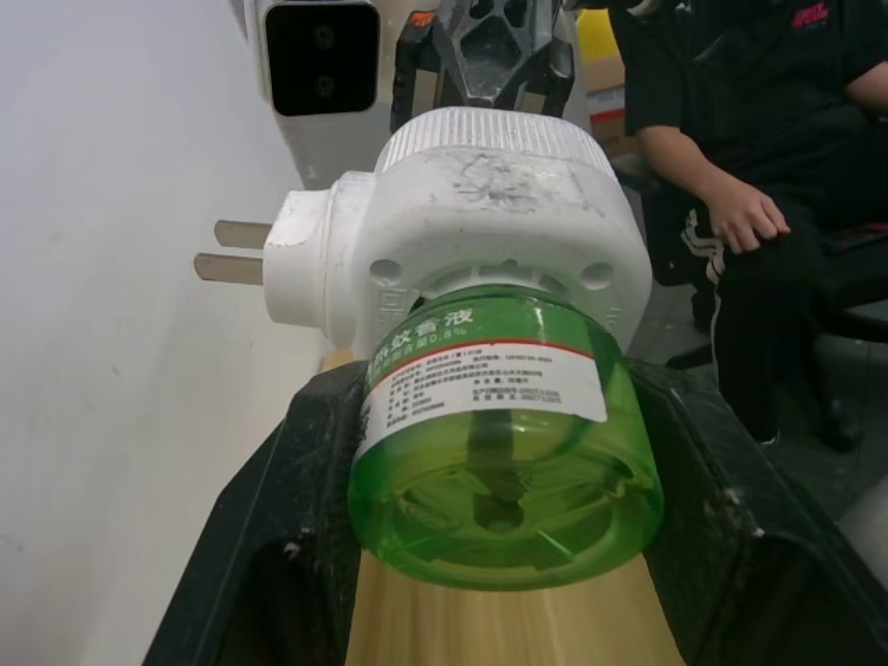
What's the minimum gripper opening that fits around the green liquid bottle at pixel (504, 472)? (Unit: mm) Format: JSON Answer: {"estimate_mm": 36}
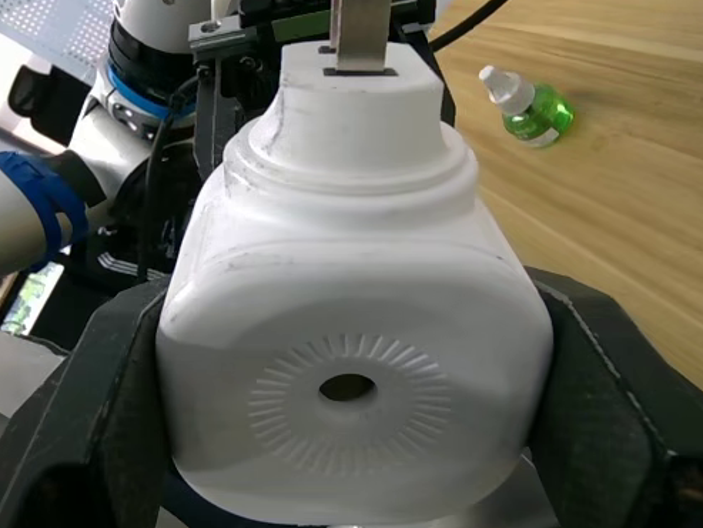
What's the minimum gripper opening that fits around the white cap at pixel (511, 90)? (Unit: mm) Format: JSON Answer: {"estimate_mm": 26}
